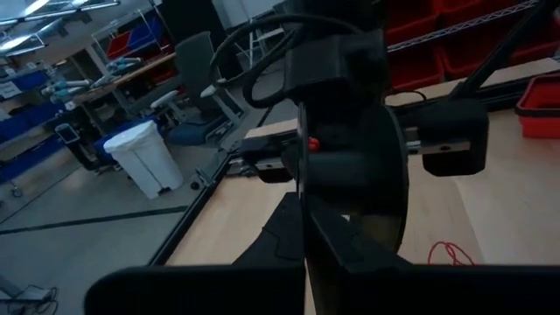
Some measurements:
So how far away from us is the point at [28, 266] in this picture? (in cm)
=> 236.2cm.
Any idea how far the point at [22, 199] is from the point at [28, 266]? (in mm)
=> 2175mm.
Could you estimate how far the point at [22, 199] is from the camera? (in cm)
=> 391.1cm.
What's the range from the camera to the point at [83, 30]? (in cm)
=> 469.9cm.
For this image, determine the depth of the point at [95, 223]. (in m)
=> 2.557m.
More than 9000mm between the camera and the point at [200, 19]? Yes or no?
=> No.
